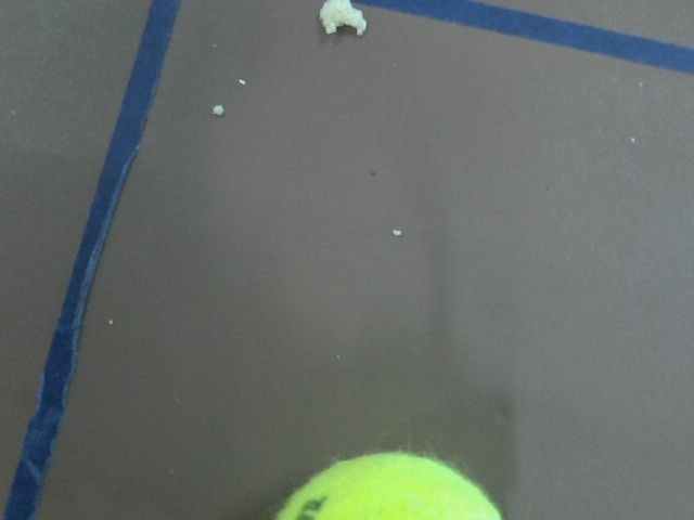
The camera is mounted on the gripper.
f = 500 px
Estimate the distance from the camera to pixel <330, 404>. I need it in cm.
16.2 centimetres.

Is the camera more than 40 centimetres away from pixel <588, 47>? Reply YES or NO.
NO.

How far back from the lens is pixel <201, 141>? I need it in cm.
17.2 centimetres.

What's the distance to pixel <650, 51> from the camera position? I need it in cm.
17.9 centimetres.

